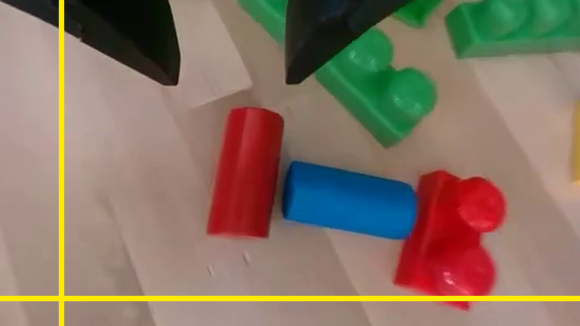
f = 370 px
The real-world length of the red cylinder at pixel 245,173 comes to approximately 6.0 cm.
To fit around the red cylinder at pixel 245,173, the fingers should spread 2.8 cm.
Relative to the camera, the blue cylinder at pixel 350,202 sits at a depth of 17.1 cm.
